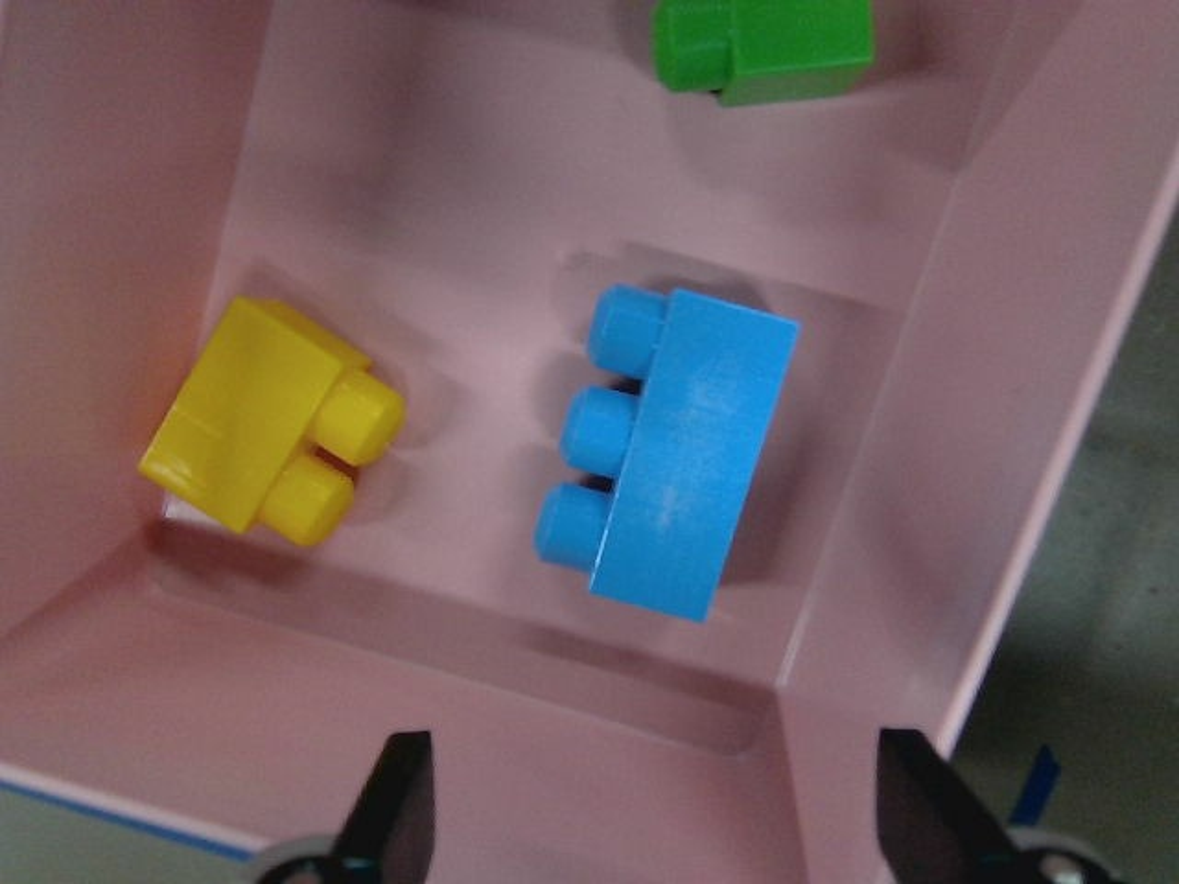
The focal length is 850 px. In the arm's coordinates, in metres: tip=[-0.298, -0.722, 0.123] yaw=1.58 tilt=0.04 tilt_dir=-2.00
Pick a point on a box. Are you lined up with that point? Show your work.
Box: at (435, 175)
Where the gripper would land: (649, 603)
Gap right in the image ≈ -0.066 m
Gap up in the image ≈ 0.134 m
Image right, in the arm's axes = (cos(yaw), sin(yaw)) = (cos(1.58), sin(1.58)) = (-0.009, 1.000)
Image up, in the arm's axes = (-sin(yaw), cos(yaw)) = (-1.000, -0.009)
Move = gap right * image right + gap up * image up = -0.066 * (-0.009, 1.000) + 0.134 * (-1.000, -0.009) = (-0.133, -0.067) m
Target = tip + move = (-0.298, -0.722) + (-0.133, -0.067) = (-0.431, -0.789) m
Length of the move = sqrt((-0.133)^2 + (-0.067)^2) = 0.149 m
Lined up (within 0.02 m)? 0.149 >= 0.02, so no
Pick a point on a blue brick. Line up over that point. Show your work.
Blue brick: at (677, 446)
Where the gripper would land: (649, 603)
Gap right in the image ≈ 0.008 m
Gap up in the image ≈ 0.048 m
Image right, in the arm's axes = (cos(yaw), sin(yaw)) = (cos(1.58), sin(1.58)) = (-0.009, 1.000)
Image up, in the arm's axes = (-sin(yaw), cos(yaw)) = (-1.000, -0.009)
Move = gap right * image right + gap up * image up = 0.008 * (-0.009, 1.000) + 0.048 * (-1.000, -0.009) = (-0.048, 0.008) m
Target = tip + move = (-0.298, -0.722) + (-0.048, 0.008) = (-0.346, -0.714) m
Length of the move = sqrt((-0.048)^2 + 0.008^2) = 0.049 m
Lined up before moving (within 0.02 m)? 0.049 >= 0.02, so no
